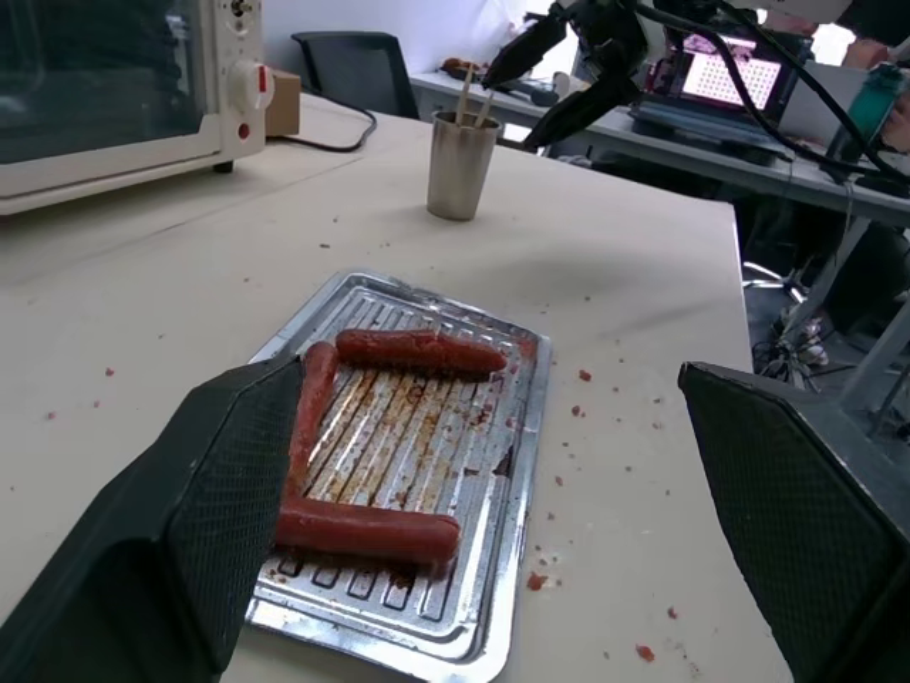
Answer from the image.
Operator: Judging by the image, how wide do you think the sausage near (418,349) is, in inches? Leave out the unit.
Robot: 0.8
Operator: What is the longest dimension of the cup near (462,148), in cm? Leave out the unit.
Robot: 9.6
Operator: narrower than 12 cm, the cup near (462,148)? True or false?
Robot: true
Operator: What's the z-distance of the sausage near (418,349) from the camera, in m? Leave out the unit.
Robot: 0.293
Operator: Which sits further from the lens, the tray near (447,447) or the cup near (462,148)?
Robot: cup
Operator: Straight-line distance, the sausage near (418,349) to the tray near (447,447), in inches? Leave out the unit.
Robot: 2.4
